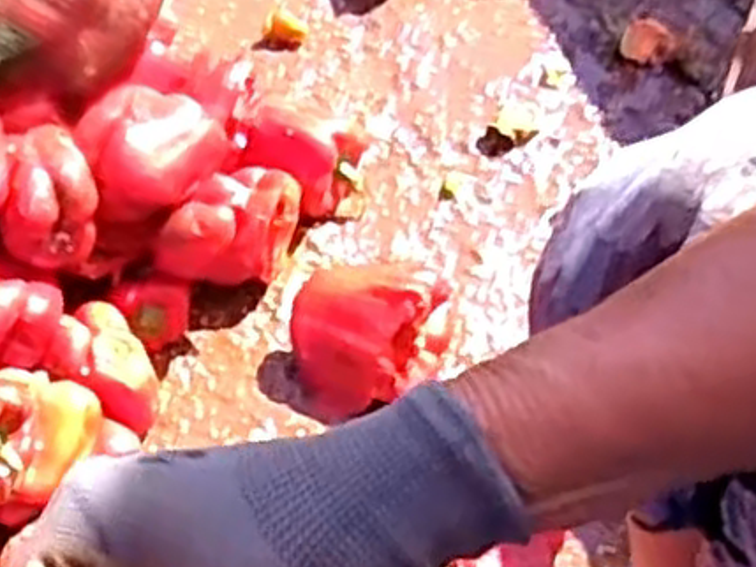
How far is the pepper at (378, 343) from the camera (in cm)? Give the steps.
Endpoints: (289, 343), (447, 343)
Actual size ≈ 11.2 cm
Apparent size = 447 - 289 = 158 px
Focal length ≈ 1200 px
Distance = focal length · actual size / apparent size = 1200 · 11.2 / 158 = 85.1 cm
